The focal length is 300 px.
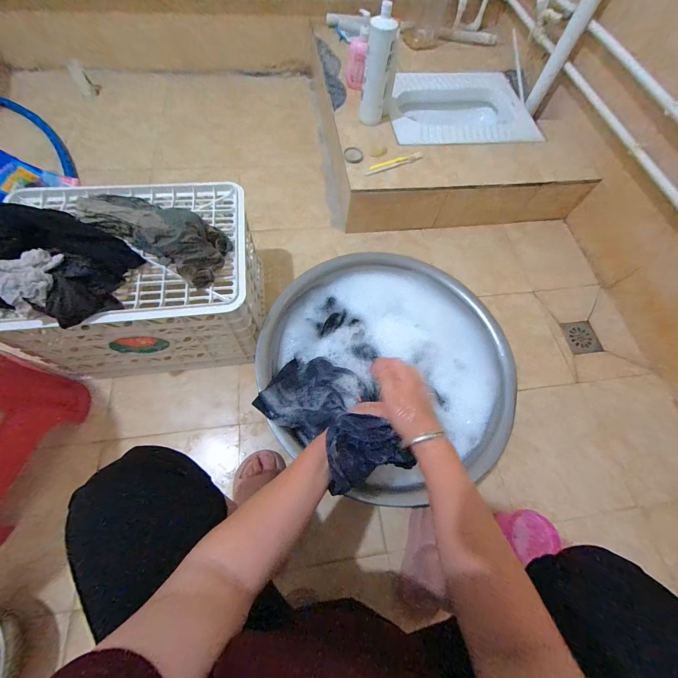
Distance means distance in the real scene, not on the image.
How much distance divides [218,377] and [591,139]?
55.40 inches

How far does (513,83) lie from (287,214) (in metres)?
1.025

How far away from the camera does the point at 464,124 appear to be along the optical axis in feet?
3.475

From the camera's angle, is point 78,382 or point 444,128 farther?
point 444,128

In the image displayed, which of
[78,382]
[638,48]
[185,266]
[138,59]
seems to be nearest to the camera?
[185,266]

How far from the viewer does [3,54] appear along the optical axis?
103.3 centimetres

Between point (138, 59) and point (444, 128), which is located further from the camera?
point (138, 59)

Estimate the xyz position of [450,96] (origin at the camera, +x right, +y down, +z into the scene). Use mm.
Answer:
(432, -937, 1154)

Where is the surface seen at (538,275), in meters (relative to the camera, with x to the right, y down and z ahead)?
(0.672, -0.214, 1.008)

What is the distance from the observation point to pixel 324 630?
1.087 feet

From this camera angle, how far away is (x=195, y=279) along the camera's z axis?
547 mm

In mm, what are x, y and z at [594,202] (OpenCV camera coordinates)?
(859, -460, 1004)

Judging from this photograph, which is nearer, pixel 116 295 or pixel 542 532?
pixel 116 295

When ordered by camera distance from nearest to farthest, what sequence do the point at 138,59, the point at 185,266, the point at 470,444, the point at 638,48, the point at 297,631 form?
the point at 297,631, the point at 185,266, the point at 470,444, the point at 638,48, the point at 138,59

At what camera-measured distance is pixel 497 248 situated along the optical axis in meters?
1.054

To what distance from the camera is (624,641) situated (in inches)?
12.04

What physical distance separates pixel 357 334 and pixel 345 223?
0.467 metres

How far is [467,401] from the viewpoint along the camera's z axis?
0.654 m

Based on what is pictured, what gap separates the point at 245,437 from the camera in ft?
2.324

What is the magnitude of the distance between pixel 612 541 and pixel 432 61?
5.625ft

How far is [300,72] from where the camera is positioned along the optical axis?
1504mm

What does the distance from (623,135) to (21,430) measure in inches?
66.94

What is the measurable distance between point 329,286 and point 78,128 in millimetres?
1187
